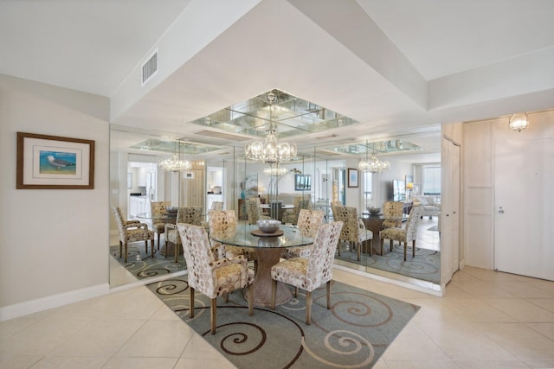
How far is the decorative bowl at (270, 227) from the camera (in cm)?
313.7
